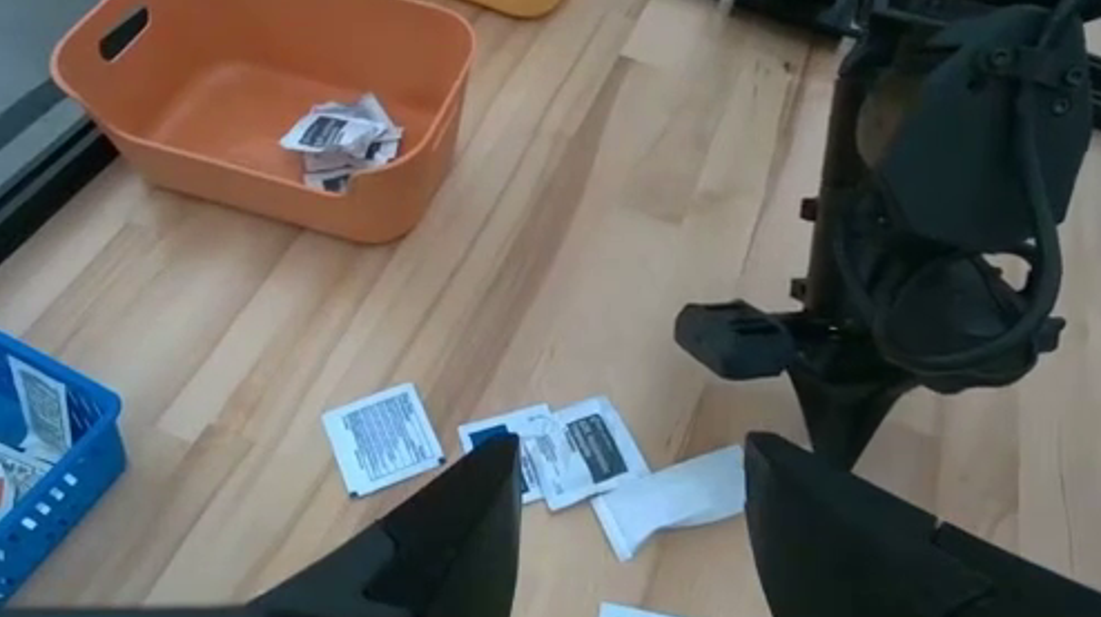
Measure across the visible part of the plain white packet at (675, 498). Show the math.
Physical span: about 3.0 cm
Opposite edges: (664, 471), (687, 526)
Span in the image = sqrt((687 - 664)^2 + (526 - 471)^2) = 60 px
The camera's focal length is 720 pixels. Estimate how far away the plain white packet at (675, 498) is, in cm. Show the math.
Depth = focal length * physical span / span in the image = 720 * 3.0 / 60 = 36.0 cm
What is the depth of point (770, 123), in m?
0.54
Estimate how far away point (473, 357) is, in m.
0.40
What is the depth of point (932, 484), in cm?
39.7
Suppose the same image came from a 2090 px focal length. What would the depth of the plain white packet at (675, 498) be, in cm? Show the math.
Depth = focal length * physical span / span in the image = 2090 * 3.0 / 60 = 104.5 cm
